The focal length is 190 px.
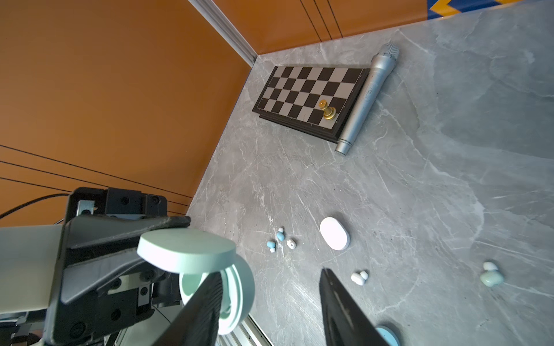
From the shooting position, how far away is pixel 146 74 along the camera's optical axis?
622mm

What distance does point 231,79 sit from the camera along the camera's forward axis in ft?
2.672

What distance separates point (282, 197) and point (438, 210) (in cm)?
30.2

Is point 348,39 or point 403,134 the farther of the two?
point 348,39

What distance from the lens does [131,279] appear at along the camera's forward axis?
0.473 feet

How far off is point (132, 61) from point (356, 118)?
66.3 centimetres

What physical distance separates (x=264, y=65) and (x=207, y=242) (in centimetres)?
76.7

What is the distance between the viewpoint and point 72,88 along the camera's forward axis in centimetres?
52.3

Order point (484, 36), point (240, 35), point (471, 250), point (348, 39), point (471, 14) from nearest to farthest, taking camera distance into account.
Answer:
point (471, 250) < point (484, 36) < point (471, 14) < point (348, 39) < point (240, 35)

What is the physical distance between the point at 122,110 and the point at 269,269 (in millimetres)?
620

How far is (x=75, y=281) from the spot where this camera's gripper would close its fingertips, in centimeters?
12.2

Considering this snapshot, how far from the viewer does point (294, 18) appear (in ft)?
1.927

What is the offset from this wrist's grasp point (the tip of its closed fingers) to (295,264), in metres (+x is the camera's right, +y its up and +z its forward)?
(0.055, -0.146, 0.322)

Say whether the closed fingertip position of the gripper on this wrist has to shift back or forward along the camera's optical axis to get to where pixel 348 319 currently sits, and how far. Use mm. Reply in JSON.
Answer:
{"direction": "back", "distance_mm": 31}

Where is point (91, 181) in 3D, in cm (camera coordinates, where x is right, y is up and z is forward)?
(-54.6, -4.2, 59.2)

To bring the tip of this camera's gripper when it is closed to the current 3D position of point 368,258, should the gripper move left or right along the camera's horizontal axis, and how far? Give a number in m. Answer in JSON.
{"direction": "right", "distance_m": 0.171}

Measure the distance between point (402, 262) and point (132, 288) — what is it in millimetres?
356

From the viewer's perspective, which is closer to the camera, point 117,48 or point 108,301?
point 108,301

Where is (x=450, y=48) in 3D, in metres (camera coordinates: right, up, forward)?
(0.338, 0.209, 0.365)

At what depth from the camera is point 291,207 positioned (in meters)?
0.470

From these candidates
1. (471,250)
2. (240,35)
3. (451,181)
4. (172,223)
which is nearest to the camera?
(172,223)

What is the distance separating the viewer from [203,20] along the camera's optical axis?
0.702m

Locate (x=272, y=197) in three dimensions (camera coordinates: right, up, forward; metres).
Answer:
(0.006, -0.075, 0.514)

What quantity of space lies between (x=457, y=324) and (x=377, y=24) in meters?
0.583

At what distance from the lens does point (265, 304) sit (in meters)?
0.431

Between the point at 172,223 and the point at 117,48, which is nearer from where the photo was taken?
the point at 172,223

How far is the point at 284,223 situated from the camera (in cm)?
46.7
